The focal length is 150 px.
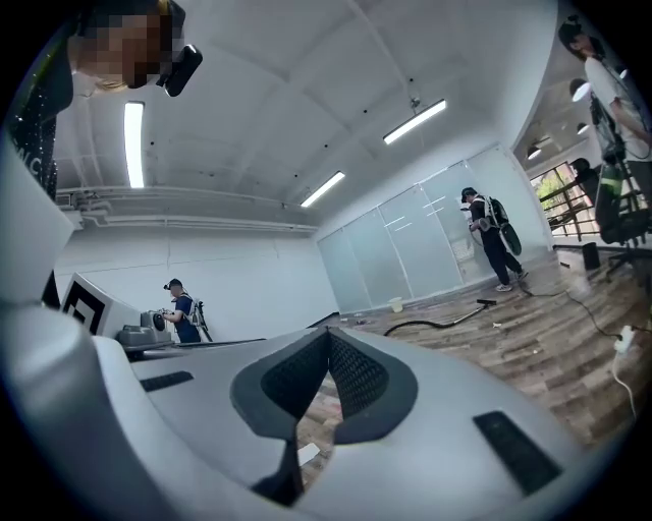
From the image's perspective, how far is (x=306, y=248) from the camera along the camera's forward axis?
468.5 centimetres

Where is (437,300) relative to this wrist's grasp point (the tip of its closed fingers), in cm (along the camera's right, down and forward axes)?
(212.2, 81.3, 248.1)

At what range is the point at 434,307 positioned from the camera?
2.332m

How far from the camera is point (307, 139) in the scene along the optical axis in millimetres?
2706

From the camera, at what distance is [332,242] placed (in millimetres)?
4554

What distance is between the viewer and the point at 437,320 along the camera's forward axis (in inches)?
73.58

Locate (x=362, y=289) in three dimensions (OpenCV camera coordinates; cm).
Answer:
(89.1, 89.1, 404.4)

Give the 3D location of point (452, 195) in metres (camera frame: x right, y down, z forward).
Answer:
(2.484, -1.219, 2.490)

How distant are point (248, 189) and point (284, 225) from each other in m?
1.324

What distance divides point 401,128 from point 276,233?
3753 millimetres

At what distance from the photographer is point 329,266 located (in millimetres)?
4696

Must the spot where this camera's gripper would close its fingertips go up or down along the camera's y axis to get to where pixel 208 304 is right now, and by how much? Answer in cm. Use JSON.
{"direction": "down", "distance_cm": 86.5}

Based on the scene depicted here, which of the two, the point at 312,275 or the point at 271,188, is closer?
the point at 271,188

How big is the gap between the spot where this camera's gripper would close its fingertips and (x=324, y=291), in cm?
456.3

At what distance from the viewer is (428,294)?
2987 millimetres

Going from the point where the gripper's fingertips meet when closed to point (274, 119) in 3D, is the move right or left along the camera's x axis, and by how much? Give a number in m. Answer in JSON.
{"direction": "left", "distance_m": 0.941}

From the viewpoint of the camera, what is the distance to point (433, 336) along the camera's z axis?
1.523 metres

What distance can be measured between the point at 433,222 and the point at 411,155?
5.328 ft

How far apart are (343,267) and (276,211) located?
2503 mm

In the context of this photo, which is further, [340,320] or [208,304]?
[340,320]

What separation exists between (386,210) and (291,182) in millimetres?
2520

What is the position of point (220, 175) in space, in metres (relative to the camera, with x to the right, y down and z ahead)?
(-2.354, -1.760, 2.714)

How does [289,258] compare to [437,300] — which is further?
[289,258]

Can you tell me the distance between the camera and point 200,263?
255.5 cm

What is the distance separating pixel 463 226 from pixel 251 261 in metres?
4.605

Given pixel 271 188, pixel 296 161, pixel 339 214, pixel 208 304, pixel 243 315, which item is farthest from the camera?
pixel 339 214

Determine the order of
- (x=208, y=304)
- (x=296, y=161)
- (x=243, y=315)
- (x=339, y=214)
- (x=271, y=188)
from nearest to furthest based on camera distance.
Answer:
(x=208, y=304), (x=243, y=315), (x=296, y=161), (x=271, y=188), (x=339, y=214)
